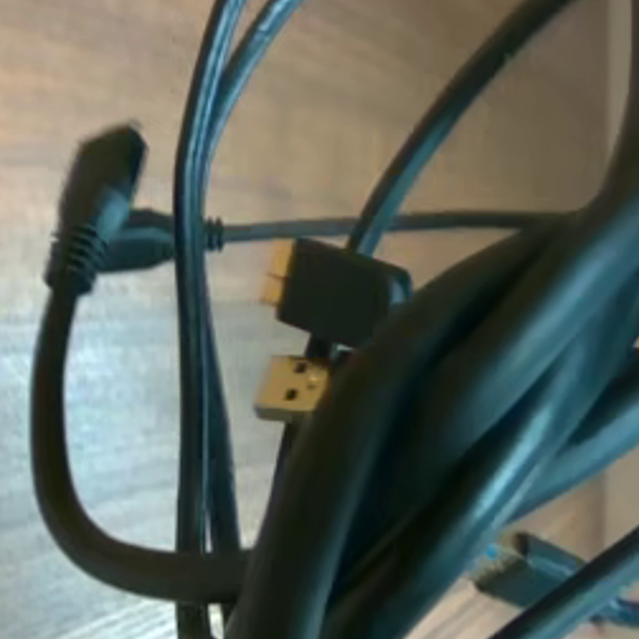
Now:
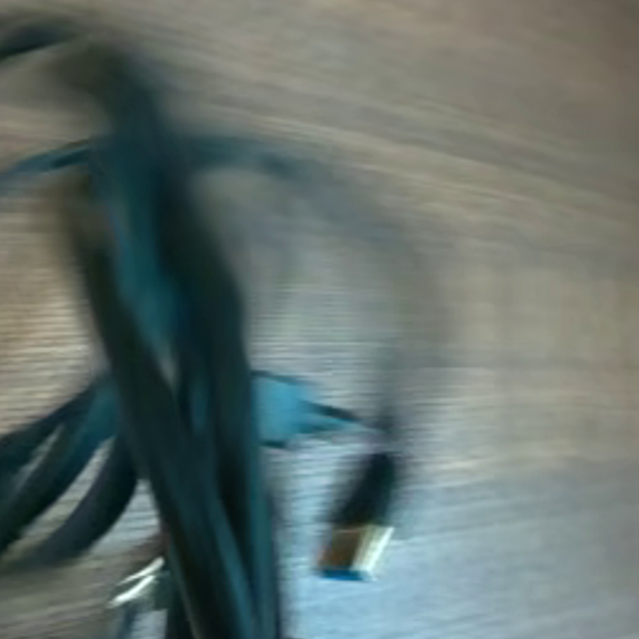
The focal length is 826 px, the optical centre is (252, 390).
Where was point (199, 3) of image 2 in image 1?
out of view
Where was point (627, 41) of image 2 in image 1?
out of view
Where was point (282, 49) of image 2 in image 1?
out of view
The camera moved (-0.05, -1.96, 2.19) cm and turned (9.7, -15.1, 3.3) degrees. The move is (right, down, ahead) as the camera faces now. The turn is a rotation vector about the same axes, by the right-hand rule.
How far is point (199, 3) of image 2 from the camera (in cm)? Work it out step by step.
Match in image 1: out of view, so can't triangulate
Estimated depth ≈ 30.6 cm
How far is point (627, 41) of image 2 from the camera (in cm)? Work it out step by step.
Match in image 1: out of view, so can't triangulate
Estimated depth ≈ 49.6 cm
